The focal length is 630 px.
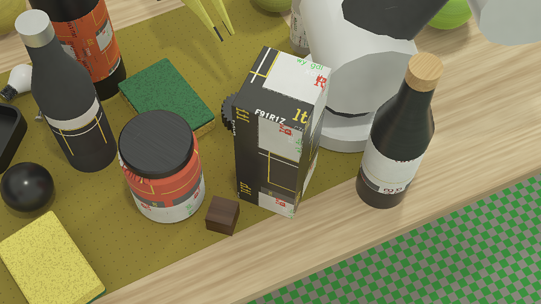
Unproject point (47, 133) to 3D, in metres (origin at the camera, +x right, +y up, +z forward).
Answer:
(-0.273, 0.023, 0.770)

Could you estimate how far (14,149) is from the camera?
0.751m

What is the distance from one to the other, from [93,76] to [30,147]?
0.116m

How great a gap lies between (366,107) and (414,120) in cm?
11.8

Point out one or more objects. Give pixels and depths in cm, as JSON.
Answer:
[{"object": "box", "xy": [278, 129], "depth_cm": 56.4}, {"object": "bottle", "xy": [400, 136], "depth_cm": 59.8}, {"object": "jar", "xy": [162, 165], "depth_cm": 61.4}, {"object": "sponge", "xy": [166, 95], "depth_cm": 76.9}]

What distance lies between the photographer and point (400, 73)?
65.1 centimetres

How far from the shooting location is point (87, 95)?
2.094ft

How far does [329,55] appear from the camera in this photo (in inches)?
25.16

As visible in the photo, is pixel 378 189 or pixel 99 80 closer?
pixel 378 189

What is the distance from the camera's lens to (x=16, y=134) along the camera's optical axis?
0.748 meters

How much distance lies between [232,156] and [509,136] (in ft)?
1.128

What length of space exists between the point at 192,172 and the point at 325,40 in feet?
0.633

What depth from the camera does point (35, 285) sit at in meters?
0.644

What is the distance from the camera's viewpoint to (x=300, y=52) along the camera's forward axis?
32.86 inches

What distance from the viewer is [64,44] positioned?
696 mm

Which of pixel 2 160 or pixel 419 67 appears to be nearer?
pixel 419 67

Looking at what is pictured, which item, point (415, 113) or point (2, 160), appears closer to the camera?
point (415, 113)

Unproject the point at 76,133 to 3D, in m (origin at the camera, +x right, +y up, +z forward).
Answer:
(-0.206, 0.020, 0.669)
